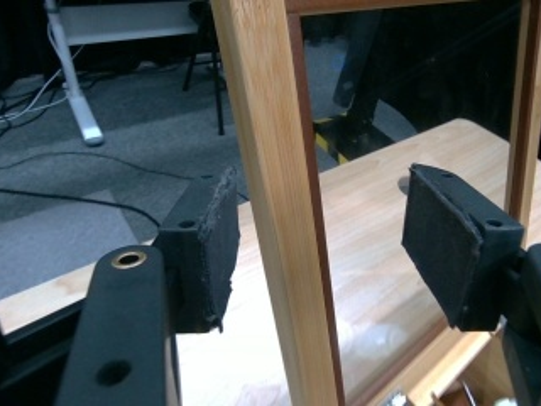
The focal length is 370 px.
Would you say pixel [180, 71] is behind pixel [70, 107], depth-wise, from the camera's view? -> Yes
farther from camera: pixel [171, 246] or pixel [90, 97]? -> pixel [90, 97]
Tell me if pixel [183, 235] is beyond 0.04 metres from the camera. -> Yes
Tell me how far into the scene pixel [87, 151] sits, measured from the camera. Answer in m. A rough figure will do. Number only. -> 1.5
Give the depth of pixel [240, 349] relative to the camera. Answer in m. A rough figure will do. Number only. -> 0.3
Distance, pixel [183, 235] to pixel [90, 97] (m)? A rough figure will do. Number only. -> 1.9
